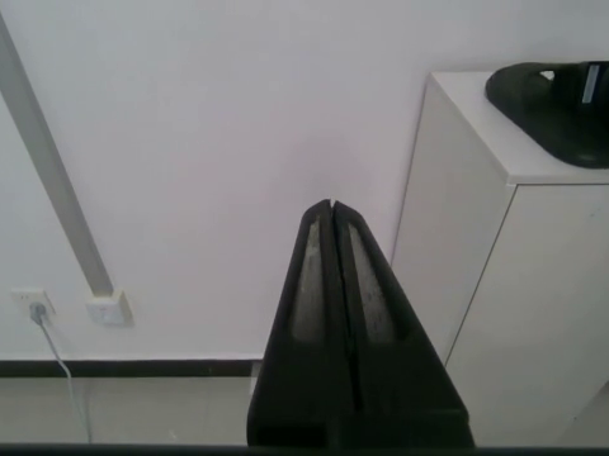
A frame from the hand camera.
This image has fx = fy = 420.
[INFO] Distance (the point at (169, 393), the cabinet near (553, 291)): 28 inches
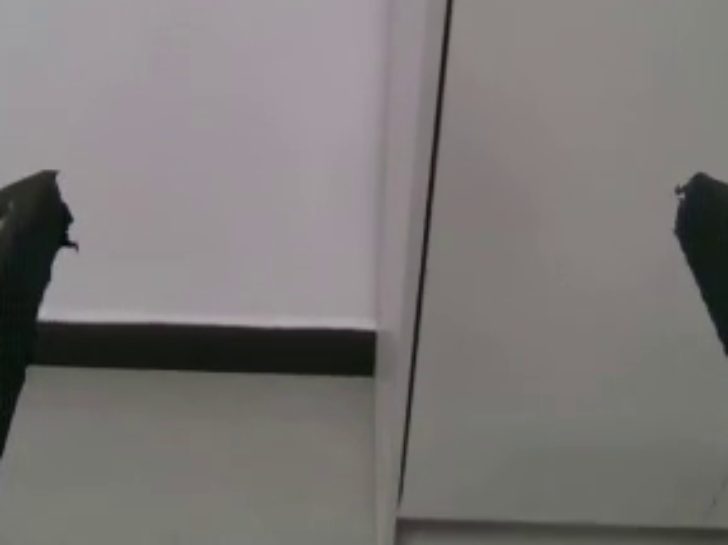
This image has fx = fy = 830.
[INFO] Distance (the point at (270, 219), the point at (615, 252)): 13 inches
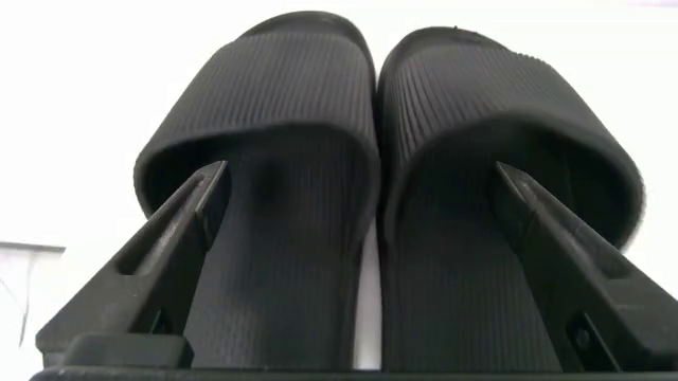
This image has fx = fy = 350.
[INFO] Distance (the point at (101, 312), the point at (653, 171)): 9 inches
